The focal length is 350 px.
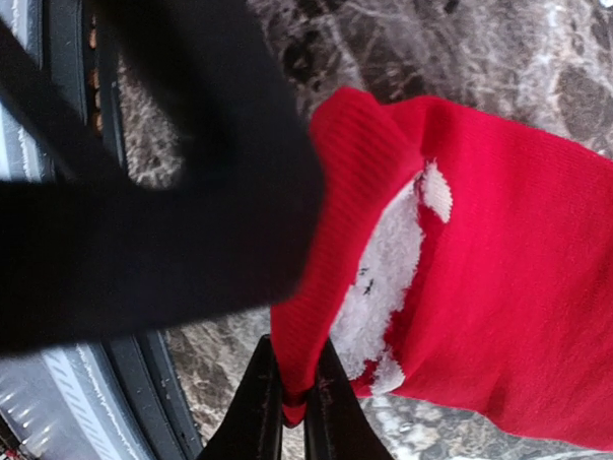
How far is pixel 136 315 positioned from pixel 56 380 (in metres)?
0.24

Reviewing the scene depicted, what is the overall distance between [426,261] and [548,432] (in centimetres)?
7.1

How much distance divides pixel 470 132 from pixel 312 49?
40 mm

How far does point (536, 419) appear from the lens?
74 millimetres

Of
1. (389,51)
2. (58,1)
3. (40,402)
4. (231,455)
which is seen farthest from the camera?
(40,402)

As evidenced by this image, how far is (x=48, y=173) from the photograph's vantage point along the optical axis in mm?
118

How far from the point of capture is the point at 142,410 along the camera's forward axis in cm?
15.1

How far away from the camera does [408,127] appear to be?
69 millimetres

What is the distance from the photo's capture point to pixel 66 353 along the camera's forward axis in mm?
156

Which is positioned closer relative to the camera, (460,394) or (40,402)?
(460,394)

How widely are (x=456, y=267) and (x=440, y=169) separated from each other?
0.074 ft

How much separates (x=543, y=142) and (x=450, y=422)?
0.09m

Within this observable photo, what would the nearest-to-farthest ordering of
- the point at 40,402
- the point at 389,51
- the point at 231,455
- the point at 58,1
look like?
the point at 231,455
the point at 389,51
the point at 58,1
the point at 40,402

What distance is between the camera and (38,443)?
31.2cm

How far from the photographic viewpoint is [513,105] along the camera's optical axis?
6.4cm

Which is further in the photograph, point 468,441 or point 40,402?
point 40,402

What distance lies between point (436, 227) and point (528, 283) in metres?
0.03

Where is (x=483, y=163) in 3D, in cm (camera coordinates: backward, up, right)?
(-6.7, 1.4, 3.8)

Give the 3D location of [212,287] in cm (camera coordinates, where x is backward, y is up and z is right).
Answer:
(-3.0, -0.5, -0.8)

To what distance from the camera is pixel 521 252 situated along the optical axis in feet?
0.22

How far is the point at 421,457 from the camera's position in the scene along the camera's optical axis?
0.339 feet

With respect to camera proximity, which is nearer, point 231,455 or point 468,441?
point 231,455

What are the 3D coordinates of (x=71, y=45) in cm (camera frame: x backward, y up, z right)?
(-9.5, 6.8, -8.5)
